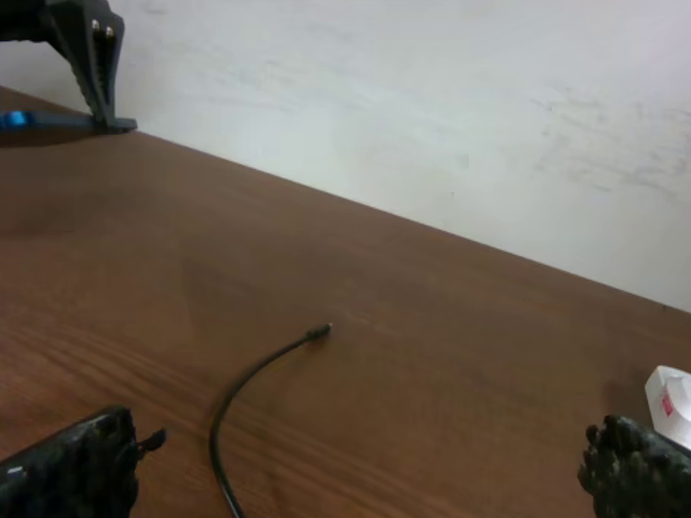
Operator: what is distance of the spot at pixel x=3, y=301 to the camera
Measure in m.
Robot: Somewhere near 0.365 m.
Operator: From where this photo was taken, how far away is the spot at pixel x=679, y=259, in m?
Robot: Somewhere near 0.540 m.
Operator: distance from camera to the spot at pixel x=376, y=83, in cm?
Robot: 58.7 cm from the camera.
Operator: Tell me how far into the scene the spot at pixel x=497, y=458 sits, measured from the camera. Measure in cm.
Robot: About 31.6 cm from the camera.
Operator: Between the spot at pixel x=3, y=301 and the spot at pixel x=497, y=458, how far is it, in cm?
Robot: Around 37.2 cm.
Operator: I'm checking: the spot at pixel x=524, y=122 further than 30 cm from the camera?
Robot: Yes.
